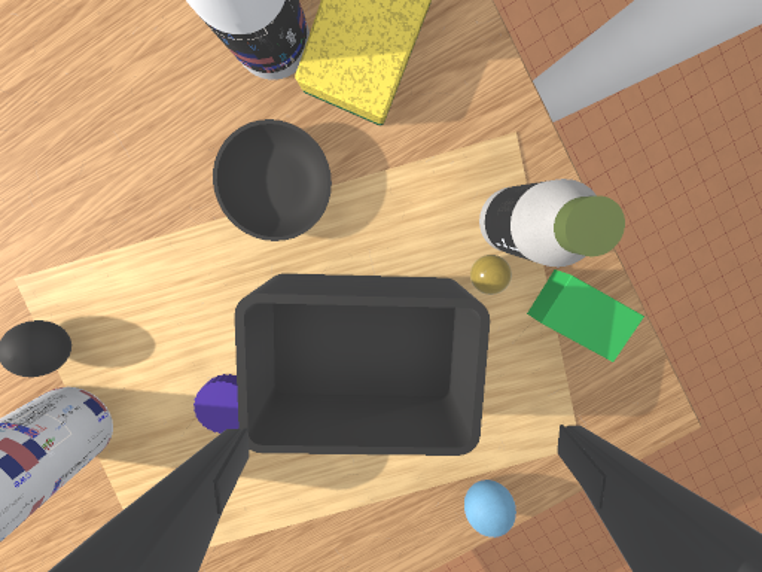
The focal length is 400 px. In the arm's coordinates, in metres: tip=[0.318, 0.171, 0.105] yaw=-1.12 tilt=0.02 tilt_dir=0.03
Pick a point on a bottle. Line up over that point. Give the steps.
Bottle: pixel (551, 222)
Going straight down, the gripper lands at: (384, 304)
Gap right in the image: about 0.086 m
Gap up in the image: about 0.070 m
Image right, in the arm's axes = (cos(yaw), sin(yaw)) = (cos(-1.12), sin(-1.12)) = (0.436, -0.900)
Image up, in the arm's axes = (-sin(yaw), cos(yaw)) = (0.900, 0.436)
Move = gap right * image right + gap up * image up = 0.086 * (0.436, -0.900) + 0.070 * (0.900, 0.436) = (0.100, -0.047) m
Target = tip + move = (0.318, 0.171) + (0.100, -0.047) = (0.418, 0.124) m
Distance to move = sqrt(0.100^2 + (-0.047)^2) = 0.110 m
Lined up to begin with (within 0.02 m)? 0.110 >= 0.02, so no
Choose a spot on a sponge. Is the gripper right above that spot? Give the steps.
Sponge: pixel (360, 54)
Going straight down, the gripper lands at: (384, 304)
Gap right in the image: about -0.018 m
Gap up in the image: about 0.176 m
Image right, in the arm's axes = (cos(yaw), sin(yaw)) = (cos(-1.12), sin(-1.12)) = (0.436, -0.900)
Image up, in the arm's axes = (-sin(yaw), cos(yaw)) = (0.900, 0.436)
Move = gap right * image right + gap up * image up = -0.018 * (0.436, -0.900) + 0.176 * (0.900, 0.436) = (0.151, 0.093) m
Target = tip + move = (0.318, 0.171) + (0.151, 0.093) = (0.469, 0.264) m
Distance to move = sqrt(0.151^2 + 0.093^2) = 0.177 m
Lined up (within 0.02 m)? 0.177 >= 0.02, so no
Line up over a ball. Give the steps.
Ball: pixel (490, 274)
Going straight down, the gripper lands at: (384, 304)
Gap right in the image: about 0.076 m
Gap up in the image: about 0.029 m
Image right, in the arm's axes = (cos(yaw), sin(yaw)) = (cos(-1.12), sin(-1.12)) = (0.436, -0.900)
Image up, in the arm's axes = (-sin(yaw), cos(yaw)) = (0.900, 0.436)
Move = gap right * image right + gap up * image up = 0.076 * (0.436, -0.900) + 0.029 * (0.900, 0.436) = (0.059, -0.056) m
Target = tip + move = (0.318, 0.171) + (0.059, -0.056) = (0.377, 0.115) m
Distance to move = sqrt(0.059^2 + (-0.056)^2) = 0.081 m
Lined up to begin with (within 0.02 m)? 0.081 >= 0.02, so no
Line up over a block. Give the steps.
Block: pixel (585, 315)
Going straight down, the gripper lands at: (384, 304)
Gap right in the image: about 0.151 m
Gap up in the image: about -0.002 m
Image right, in the arm's axes = (cos(yaw), sin(yaw)) = (cos(-1.12), sin(-1.12)) = (0.436, -0.900)
Image up, in the arm's axes = (-sin(yaw), cos(yaw)) = (0.900, 0.436)
Move = gap right * image right + gap up * image up = 0.151 * (0.436, -0.900) + (-0.002) * (0.900, 0.436) = (0.064, -0.137) m
Target = tip + move = (0.318, 0.171) + (0.064, -0.137) = (0.382, 0.034) m
Distance to move = sqrt(0.064^2 + (-0.137)^2) = 0.151 m
Lined up to begin with (within 0.02 m)? 0.151 >= 0.02, so no
